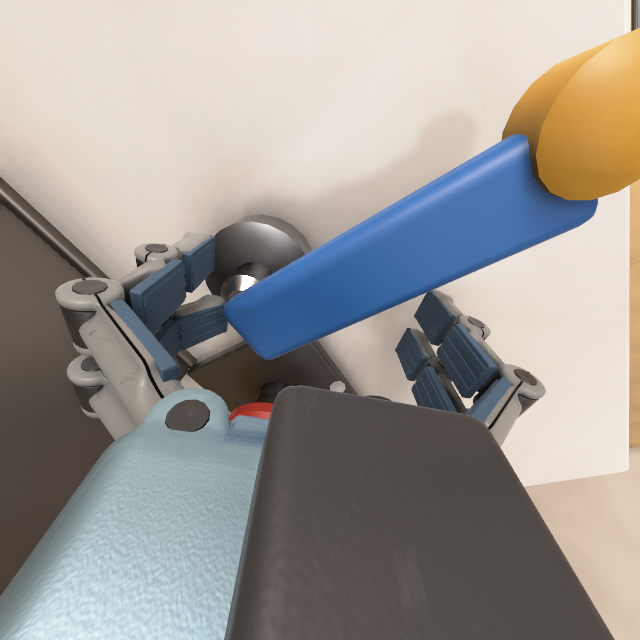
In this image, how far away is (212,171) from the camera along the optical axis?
0.147 meters

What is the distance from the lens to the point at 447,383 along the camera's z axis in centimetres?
12.5

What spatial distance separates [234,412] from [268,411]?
2.8cm

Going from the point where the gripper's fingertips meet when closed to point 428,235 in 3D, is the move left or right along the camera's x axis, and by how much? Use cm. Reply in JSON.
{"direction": "right", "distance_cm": 3.8}

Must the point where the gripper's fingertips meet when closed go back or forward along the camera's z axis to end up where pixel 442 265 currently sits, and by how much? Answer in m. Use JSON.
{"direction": "back", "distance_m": 0.057}

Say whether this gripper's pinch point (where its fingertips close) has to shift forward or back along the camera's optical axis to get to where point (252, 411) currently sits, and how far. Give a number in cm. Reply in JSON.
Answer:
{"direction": "forward", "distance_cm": 2.8}

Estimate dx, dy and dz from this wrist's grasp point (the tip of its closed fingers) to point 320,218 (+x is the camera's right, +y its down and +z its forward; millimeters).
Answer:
(2, -51, 6)

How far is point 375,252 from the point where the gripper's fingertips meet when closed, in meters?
0.063

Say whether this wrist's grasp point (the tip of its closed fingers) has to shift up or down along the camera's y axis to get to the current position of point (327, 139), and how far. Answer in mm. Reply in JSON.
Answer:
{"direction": "up", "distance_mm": 84}

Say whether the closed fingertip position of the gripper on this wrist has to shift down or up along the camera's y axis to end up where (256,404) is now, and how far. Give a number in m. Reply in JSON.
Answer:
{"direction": "down", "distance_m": 0.071}

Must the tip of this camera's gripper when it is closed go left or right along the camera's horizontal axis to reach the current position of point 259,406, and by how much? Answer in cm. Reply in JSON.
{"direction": "left", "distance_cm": 4.1}

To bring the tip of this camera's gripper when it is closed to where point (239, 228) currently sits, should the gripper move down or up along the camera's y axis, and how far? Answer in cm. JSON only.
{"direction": "up", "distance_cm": 4.0}

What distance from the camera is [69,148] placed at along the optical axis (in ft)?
0.480

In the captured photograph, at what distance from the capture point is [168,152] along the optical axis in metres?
0.143

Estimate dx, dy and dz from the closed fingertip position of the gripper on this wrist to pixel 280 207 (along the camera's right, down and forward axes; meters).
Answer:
(-0.022, -0.057, 0.005)

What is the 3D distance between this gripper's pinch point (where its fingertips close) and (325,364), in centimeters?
7.2

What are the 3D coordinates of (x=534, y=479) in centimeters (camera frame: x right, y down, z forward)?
(24.2, 18.0, 28.9)

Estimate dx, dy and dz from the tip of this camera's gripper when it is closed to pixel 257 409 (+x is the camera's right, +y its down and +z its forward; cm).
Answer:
(-4.2, 7.3, 2.9)
